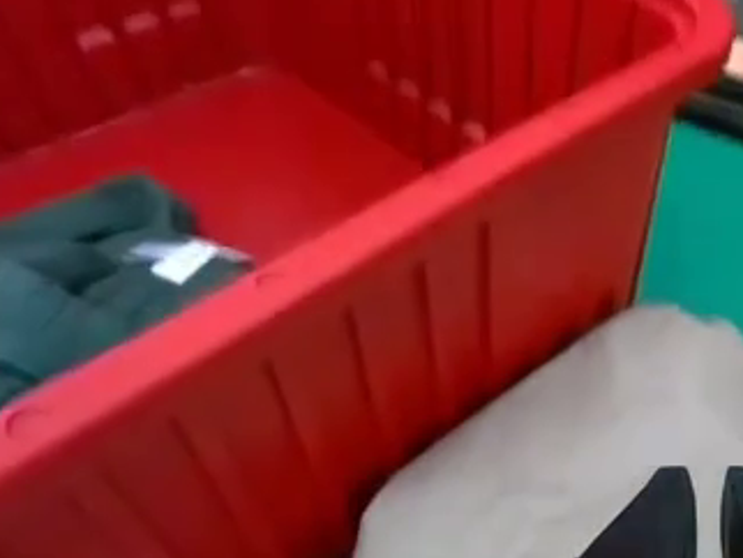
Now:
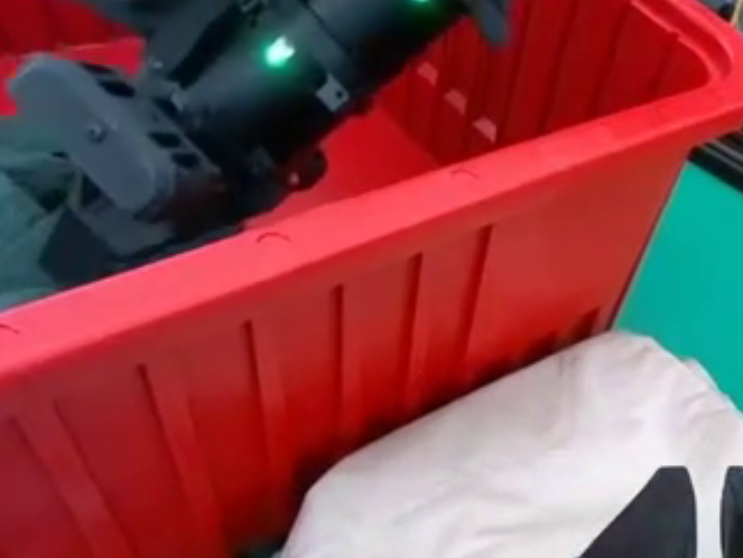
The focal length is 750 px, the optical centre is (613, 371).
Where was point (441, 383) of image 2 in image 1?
[474, 386]
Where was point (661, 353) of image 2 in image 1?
[684, 321]
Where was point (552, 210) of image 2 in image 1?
[545, 197]
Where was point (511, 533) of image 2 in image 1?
[564, 521]
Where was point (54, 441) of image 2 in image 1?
[109, 506]
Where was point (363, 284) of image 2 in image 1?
[371, 302]
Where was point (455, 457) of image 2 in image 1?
[497, 457]
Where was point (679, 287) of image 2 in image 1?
[696, 249]
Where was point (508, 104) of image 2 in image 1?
[491, 103]
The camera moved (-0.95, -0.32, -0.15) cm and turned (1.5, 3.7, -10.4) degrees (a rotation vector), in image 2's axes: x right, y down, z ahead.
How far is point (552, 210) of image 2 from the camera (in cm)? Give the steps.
In image 1: (545, 197)
Lens distortion: small
Without the rotation = (545, 197) rotated by (-1.5, -3.7, 10.4) degrees = (528, 203)
Parallax in x = 528 − 552 = -24 px
Pixels from centre = 528 − 613 = -85 px
Depth = (focal length × move right − pixels from centre × move ahead) / parallax = (750 × (-0.95) − (-85) × (-0.15)) / (-24) = (-712.5 − 12.75) / (-24) = -725.25 / (-24) = 30.2 cm
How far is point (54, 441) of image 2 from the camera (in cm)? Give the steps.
In image 1: (109, 506)
Lens distortion: too large to triangulate
Depth by eye ≈ 20.5 cm
